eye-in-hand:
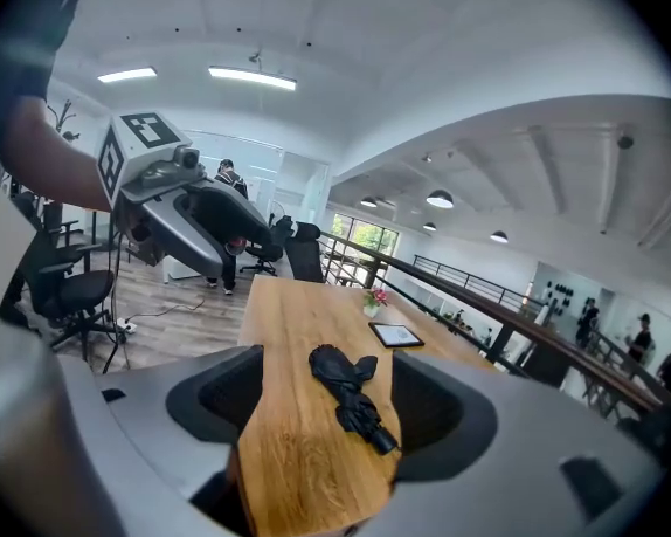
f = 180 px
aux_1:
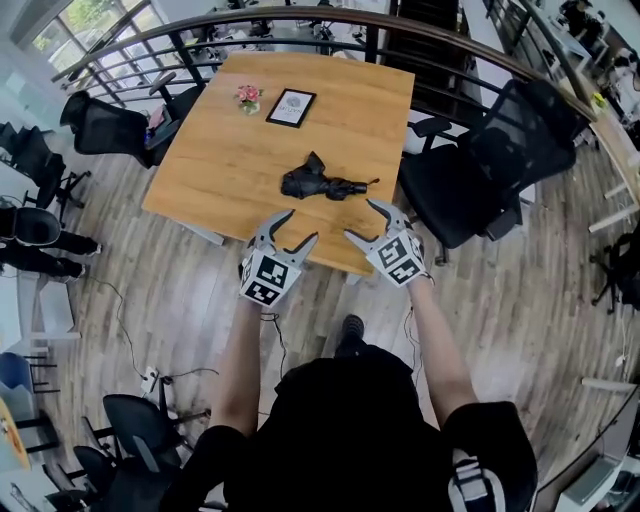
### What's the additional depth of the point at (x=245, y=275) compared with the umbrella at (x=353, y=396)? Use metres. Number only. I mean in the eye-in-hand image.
2.47

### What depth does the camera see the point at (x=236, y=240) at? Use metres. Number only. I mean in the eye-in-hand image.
0.19

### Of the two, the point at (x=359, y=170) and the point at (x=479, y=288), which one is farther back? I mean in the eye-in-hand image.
point at (x=479, y=288)

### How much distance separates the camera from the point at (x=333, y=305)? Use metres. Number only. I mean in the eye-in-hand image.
0.82

